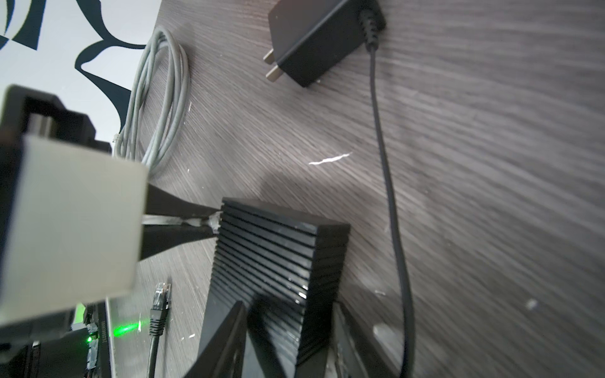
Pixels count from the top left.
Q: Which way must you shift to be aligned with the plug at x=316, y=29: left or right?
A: right
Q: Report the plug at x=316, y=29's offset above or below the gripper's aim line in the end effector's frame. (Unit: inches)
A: up 4.1
